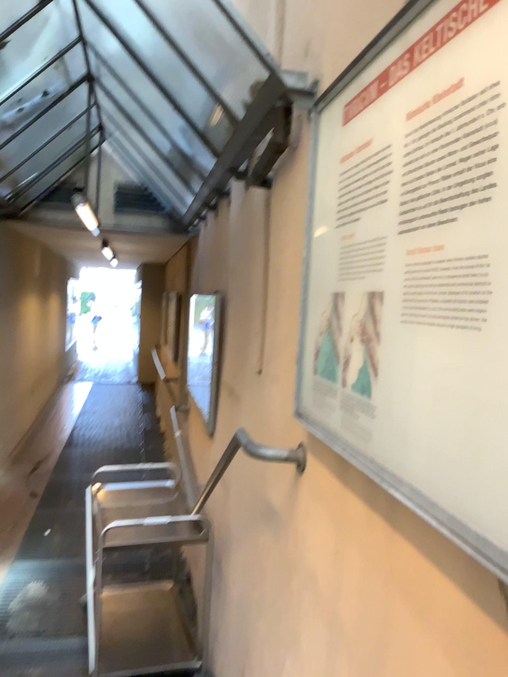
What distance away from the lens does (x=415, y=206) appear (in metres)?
0.98

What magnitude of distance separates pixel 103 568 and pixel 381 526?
3.40 meters

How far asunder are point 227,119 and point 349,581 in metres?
1.83

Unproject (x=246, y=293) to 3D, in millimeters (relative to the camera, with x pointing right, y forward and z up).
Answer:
(-44, 2777, 211)

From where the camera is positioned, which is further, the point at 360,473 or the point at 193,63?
the point at 193,63

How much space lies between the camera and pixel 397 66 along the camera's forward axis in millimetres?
1078

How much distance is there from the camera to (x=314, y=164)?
1.53 metres

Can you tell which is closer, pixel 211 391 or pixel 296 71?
pixel 296 71

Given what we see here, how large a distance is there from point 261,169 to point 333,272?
39.5 inches

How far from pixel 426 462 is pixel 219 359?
2542 mm

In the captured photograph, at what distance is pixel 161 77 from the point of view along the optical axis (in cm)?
263

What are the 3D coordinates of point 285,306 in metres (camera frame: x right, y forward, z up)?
(0.11, 1.99, 0.10)

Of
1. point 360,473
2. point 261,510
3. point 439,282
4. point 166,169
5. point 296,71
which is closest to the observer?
point 439,282

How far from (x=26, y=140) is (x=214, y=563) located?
9.86 ft

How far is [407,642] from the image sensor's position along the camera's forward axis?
1.02 meters

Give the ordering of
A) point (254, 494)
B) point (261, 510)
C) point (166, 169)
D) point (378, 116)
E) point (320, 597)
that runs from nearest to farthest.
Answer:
point (378, 116), point (320, 597), point (261, 510), point (254, 494), point (166, 169)

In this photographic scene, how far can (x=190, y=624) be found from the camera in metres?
3.15

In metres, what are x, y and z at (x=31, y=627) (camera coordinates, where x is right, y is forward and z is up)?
(-1.29, 3.26, -1.67)

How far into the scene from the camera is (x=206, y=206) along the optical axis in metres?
4.17

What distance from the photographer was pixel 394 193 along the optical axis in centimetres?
106

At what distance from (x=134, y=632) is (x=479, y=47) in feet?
10.0

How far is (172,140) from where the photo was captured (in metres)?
3.18

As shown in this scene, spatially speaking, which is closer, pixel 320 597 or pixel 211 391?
pixel 320 597
